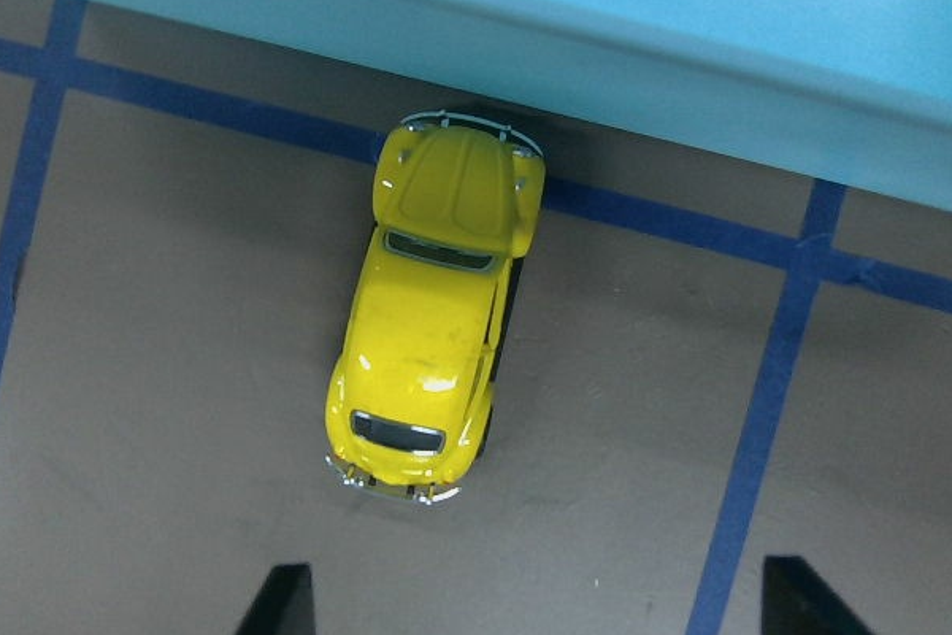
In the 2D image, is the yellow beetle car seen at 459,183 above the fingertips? Yes.
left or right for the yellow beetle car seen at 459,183 Left, as far as I can tell.
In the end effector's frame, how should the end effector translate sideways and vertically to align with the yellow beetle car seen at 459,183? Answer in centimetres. It's 1.7 centimetres to the left and 8.9 centimetres up.
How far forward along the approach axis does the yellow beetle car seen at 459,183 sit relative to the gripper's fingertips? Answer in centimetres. 5.1 centimetres.
